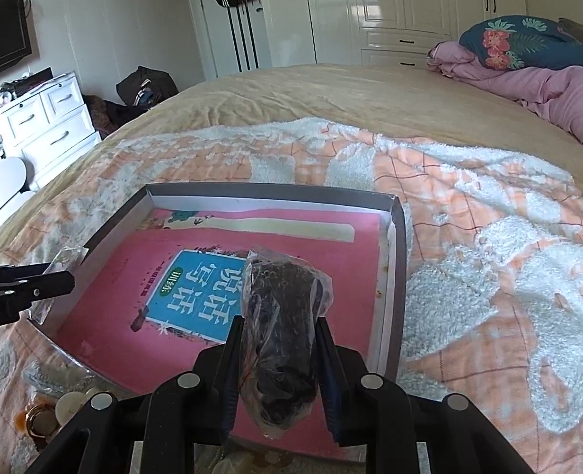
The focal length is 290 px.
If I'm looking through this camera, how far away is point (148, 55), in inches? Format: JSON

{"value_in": 78.6}

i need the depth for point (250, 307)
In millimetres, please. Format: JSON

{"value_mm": 113}

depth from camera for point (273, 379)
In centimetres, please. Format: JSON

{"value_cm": 9.9}

